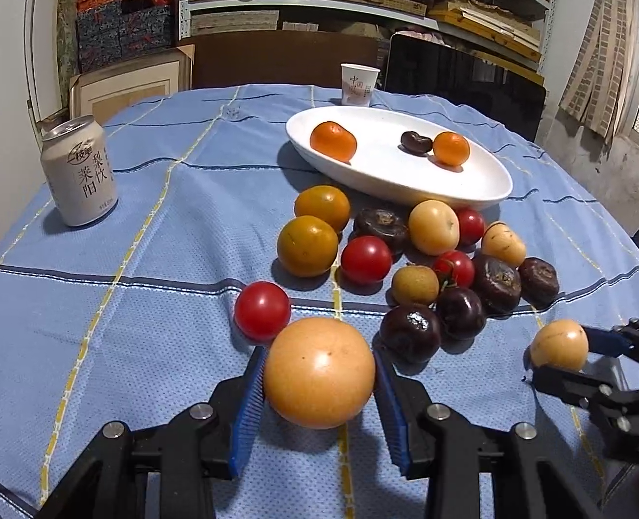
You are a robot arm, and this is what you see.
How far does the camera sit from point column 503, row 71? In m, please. Depth: 1.114 meters.
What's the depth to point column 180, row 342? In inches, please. 5.7 inches, roughly.
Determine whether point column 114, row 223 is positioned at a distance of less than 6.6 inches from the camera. no
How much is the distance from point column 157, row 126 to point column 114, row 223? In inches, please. Roughly 10.0 inches.
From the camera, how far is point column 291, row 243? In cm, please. It's roughly 17.2 centimeters from the lens.
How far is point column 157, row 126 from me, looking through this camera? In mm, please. Estimated at 385 millimeters.
